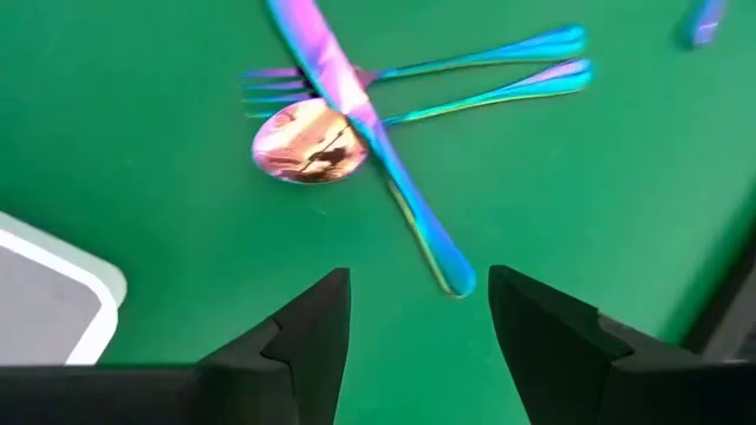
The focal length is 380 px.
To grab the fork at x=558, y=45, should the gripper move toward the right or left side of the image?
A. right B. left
A. right
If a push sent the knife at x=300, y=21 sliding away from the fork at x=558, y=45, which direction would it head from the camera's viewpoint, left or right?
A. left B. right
A. left
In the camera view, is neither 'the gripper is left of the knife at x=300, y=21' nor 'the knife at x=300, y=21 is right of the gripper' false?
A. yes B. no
B. no
